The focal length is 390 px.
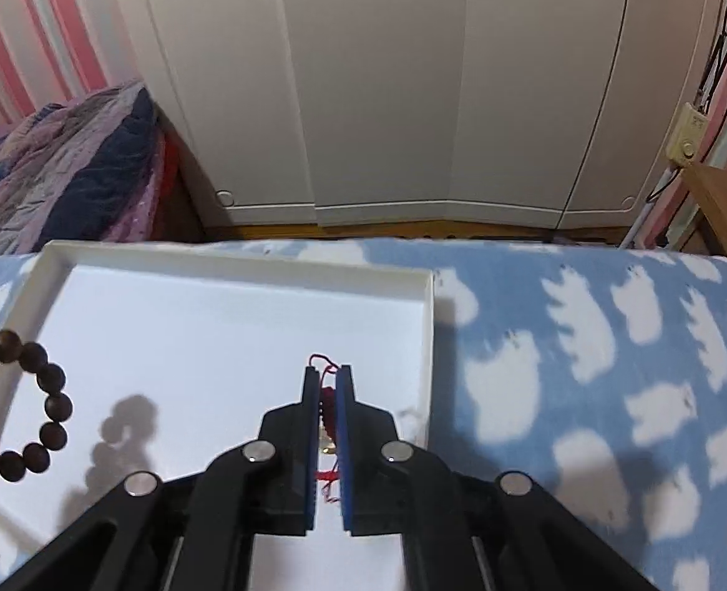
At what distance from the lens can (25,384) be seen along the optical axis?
22.1cm

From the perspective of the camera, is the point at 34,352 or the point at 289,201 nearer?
the point at 34,352

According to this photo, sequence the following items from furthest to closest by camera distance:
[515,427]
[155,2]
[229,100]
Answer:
[229,100] > [155,2] > [515,427]

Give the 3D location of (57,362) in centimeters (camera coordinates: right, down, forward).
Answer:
(-24.5, 5.9, 23.5)

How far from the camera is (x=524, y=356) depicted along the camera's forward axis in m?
0.244

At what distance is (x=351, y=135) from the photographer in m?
0.954

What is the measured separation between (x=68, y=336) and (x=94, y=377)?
5.4 cm

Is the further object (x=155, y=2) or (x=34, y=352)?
(x=155, y=2)

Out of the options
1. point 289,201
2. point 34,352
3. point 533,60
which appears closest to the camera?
point 34,352

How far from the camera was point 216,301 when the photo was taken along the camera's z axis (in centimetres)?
26.8

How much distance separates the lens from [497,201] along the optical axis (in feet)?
3.715

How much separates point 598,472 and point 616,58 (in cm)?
98.9

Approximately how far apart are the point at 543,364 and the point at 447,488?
0.670 ft

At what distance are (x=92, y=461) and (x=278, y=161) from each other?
0.963 metres

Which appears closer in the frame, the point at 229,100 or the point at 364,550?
the point at 364,550

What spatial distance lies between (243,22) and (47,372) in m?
0.842

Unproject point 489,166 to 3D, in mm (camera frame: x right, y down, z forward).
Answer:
(371, -365, 1027)

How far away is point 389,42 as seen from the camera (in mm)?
736

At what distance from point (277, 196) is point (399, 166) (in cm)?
38.0

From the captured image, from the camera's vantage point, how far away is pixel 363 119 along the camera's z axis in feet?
2.994

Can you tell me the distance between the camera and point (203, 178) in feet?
3.456

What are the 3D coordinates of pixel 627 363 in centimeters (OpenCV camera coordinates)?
(19.7, 5.2, 23.3)

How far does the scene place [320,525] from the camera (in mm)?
189
